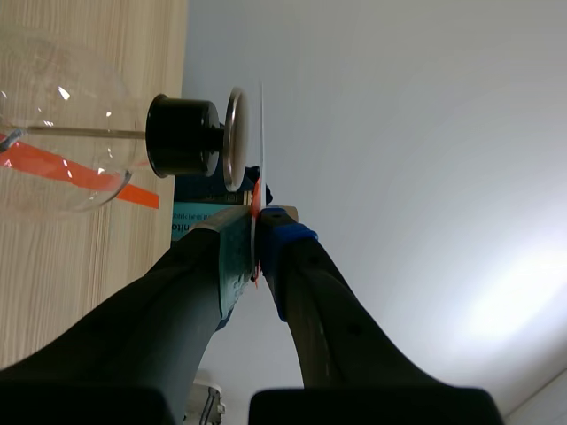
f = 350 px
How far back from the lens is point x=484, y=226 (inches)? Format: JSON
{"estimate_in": 47.5}
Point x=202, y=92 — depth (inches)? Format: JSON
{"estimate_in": 37.8}
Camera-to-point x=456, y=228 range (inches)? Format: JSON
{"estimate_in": 48.1}
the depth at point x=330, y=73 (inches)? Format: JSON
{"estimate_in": 36.7}
